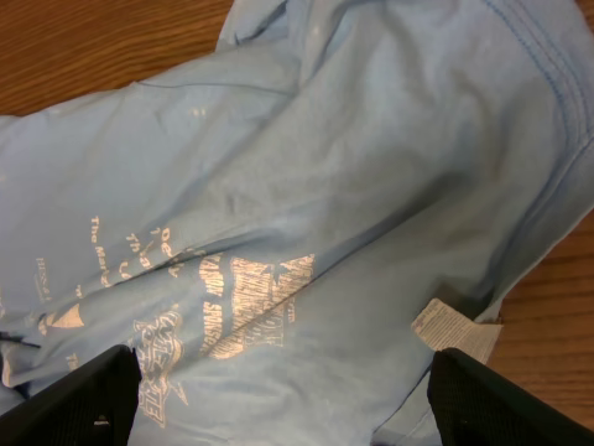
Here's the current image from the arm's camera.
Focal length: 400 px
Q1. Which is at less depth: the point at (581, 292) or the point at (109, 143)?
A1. Comparing the point at (581, 292) with the point at (109, 143), the nearer to the camera is the point at (581, 292).

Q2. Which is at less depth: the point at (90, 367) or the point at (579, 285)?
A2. Comparing the point at (90, 367) with the point at (579, 285), the nearer to the camera is the point at (90, 367).

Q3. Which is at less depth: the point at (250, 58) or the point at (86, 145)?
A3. Comparing the point at (250, 58) with the point at (86, 145), the nearer to the camera is the point at (250, 58).

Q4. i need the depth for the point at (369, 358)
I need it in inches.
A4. The camera sees the point at (369, 358) at a depth of 9.3 inches.

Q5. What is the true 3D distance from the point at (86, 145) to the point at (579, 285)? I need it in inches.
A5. The point at (579, 285) lies at a distance from the point at (86, 145) of about 11.8 inches.

